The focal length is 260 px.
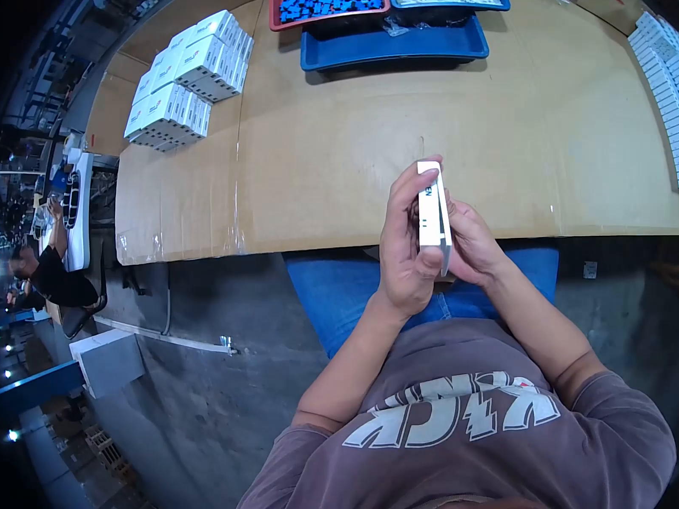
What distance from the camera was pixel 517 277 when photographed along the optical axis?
0.282m

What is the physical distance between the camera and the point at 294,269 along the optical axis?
0.565m

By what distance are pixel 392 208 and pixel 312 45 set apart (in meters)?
0.430

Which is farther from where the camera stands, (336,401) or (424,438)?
(336,401)

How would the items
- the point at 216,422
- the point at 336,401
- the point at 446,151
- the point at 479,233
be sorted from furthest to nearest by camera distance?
the point at 216,422, the point at 446,151, the point at 336,401, the point at 479,233

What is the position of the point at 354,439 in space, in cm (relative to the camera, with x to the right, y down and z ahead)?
(1.1, 20.2, 23.5)

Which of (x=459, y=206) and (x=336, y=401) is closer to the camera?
(x=459, y=206)

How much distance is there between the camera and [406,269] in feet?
0.793

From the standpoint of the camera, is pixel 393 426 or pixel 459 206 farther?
pixel 459 206

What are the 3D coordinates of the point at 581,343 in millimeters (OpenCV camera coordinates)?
(359, 135, 251)

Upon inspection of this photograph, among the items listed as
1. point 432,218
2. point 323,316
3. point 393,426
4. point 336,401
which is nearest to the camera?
point 432,218

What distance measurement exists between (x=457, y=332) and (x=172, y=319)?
1919mm

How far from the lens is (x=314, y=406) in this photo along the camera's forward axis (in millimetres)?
351

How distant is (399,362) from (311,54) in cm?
56.0

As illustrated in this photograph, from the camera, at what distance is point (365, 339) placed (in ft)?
1.027

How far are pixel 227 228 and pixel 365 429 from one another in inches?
17.41

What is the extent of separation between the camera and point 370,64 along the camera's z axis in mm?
401

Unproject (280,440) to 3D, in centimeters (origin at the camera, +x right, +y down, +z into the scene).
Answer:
(-9.2, 25.8, 29.5)

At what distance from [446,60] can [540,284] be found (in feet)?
1.533

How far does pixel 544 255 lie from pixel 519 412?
0.361 m

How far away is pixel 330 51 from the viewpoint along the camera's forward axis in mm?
397

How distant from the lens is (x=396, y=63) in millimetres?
390

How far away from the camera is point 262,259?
53.68 inches
